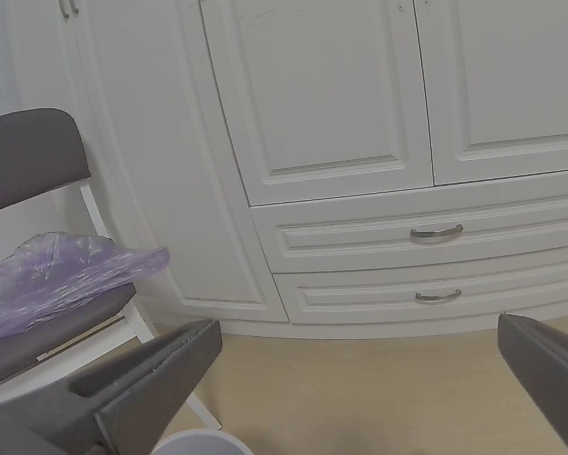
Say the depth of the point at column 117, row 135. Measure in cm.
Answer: Around 72.1 cm.
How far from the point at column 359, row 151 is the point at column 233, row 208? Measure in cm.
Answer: Roughly 32.0 cm.
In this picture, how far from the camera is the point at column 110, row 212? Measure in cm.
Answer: 87.4 cm from the camera.
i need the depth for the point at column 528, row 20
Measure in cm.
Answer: Depth: 32.0 cm.
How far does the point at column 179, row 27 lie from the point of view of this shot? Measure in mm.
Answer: Roughly 532 mm.
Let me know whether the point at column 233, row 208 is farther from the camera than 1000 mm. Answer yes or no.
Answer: No.
